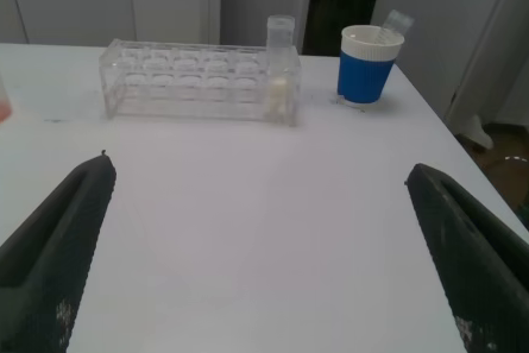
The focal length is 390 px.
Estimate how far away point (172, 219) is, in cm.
35.1
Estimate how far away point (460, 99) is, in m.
1.571
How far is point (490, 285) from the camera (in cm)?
7.8
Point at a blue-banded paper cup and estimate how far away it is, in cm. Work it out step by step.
Pixel: (367, 55)
Opposite edges: (366, 103), (374, 26)
Span in pixels = sqrt((374 - 366)^2 + (103 - 26)^2) = 77 px
Real span ≈ 10.3 cm
Distance from the camera = focal length * real span / span in pixels = 390 * 10.3 / 77 = 52.2 cm
